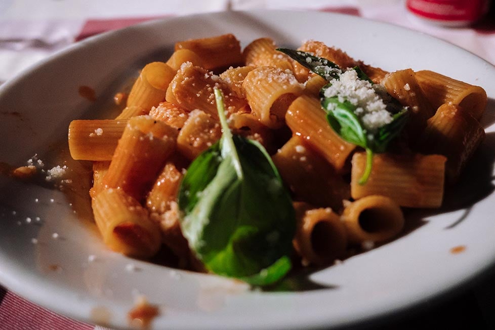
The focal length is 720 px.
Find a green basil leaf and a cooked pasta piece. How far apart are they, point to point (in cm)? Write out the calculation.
Green basil leaf: pixel (238, 210), depth ≈ 27.7 cm
Cooked pasta piece: pixel (401, 178), depth ≈ 30.3 cm
Gap in the image plane ≈ 6.9 cm
Depth gap = 30.3 - 27.7 = 2.6 cm
Total distance = √(gap in the image plane² + depth gap²) = √(6.9² + 2.6²) = 7.4 cm
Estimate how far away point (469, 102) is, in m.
0.350
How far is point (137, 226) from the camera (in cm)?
30.7
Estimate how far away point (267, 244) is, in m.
0.276
